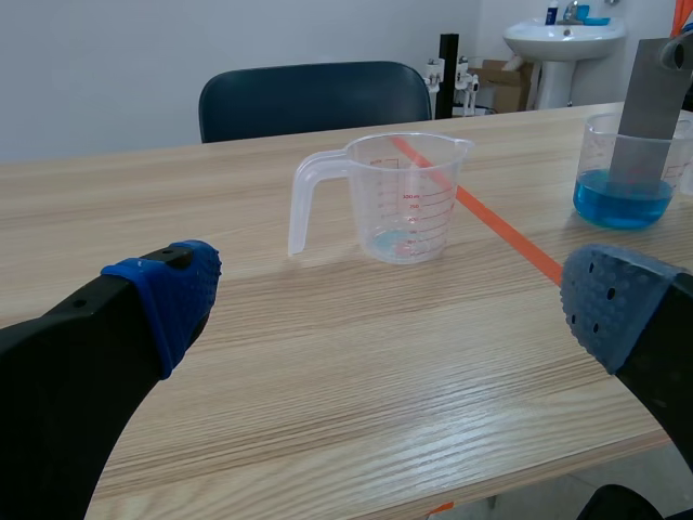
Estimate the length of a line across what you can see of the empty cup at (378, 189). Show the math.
Real size ≈ 10.7 cm
Opposite edges: (372, 257), (384, 133)
Size in pixels = √((384 − 372)² + (257 − 133)²) = 125 px
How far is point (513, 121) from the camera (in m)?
0.710
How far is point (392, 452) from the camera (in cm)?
20.7
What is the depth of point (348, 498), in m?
0.188
